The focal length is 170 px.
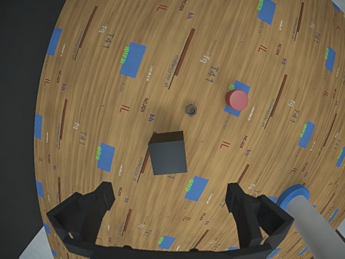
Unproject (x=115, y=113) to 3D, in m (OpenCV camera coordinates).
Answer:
(-0.091, -0.025, 0.257)

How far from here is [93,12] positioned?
215 millimetres

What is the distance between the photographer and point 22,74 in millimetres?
357

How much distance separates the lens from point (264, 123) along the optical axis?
25.2cm

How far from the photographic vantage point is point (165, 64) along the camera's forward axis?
0.774ft

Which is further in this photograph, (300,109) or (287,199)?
(287,199)

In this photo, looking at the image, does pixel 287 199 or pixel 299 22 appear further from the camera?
pixel 287 199

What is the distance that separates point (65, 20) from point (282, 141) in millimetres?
452

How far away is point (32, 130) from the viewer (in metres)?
0.492

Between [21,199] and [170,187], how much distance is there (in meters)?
0.685

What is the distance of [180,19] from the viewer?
217 mm

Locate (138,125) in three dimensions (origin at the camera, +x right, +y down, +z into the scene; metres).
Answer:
(-0.054, -0.006, 0.261)

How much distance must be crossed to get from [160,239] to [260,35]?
44.9cm

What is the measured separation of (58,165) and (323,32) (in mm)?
610

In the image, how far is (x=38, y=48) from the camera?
1.249 ft

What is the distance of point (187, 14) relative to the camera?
8.42 inches

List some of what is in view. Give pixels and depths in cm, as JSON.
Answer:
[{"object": "cylinder", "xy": [236, 100], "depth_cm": 22.2}, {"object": "nut", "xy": [191, 114], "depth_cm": 24.5}, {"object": "block", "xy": [167, 153], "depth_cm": 22.0}]
